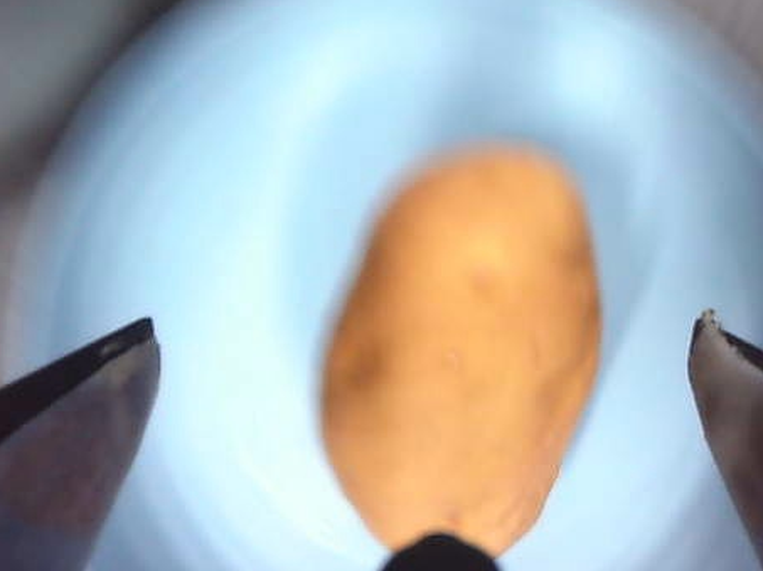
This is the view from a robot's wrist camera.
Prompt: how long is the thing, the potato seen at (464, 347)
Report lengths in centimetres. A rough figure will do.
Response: 9cm

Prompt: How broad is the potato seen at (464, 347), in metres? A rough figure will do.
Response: 0.06m

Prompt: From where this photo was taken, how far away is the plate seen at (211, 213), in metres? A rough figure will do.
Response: 0.22m

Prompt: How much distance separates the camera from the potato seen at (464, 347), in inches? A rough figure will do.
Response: 6in

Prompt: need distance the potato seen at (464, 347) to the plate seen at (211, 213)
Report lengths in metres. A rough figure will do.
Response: 0.10m

